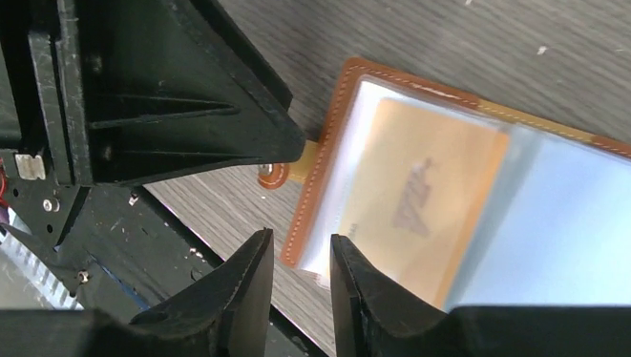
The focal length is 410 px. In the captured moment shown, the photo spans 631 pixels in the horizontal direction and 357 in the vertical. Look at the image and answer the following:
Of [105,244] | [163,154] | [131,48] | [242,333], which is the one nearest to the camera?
[242,333]

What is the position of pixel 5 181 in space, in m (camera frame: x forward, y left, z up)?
(0.283, 0.219, -0.002)

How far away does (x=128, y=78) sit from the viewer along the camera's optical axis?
0.126 metres

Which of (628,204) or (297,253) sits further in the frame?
(297,253)

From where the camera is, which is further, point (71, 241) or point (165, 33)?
point (71, 241)

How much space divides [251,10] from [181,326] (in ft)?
0.585

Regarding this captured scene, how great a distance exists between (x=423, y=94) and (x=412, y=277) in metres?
0.083

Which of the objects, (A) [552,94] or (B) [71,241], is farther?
(B) [71,241]

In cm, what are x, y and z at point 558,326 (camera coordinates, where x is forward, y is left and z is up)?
(3.3, -2.0, -1.2)

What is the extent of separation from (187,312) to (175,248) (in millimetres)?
181

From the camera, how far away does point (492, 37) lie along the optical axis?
16.8 cm

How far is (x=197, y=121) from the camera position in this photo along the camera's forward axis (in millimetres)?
142

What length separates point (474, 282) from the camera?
0.177m

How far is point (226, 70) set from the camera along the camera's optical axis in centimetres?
13.2

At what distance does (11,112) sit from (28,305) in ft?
0.893

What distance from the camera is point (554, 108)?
163 millimetres

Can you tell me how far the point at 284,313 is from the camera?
0.729 feet

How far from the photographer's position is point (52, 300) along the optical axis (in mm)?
297

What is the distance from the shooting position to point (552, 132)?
0.162 m

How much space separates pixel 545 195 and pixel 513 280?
37 millimetres

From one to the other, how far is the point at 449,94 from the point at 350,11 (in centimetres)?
5.9

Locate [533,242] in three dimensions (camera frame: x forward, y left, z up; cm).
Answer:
(16.5, -8.7, -2.6)

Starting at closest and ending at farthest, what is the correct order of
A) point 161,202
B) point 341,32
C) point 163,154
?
point 163,154
point 341,32
point 161,202
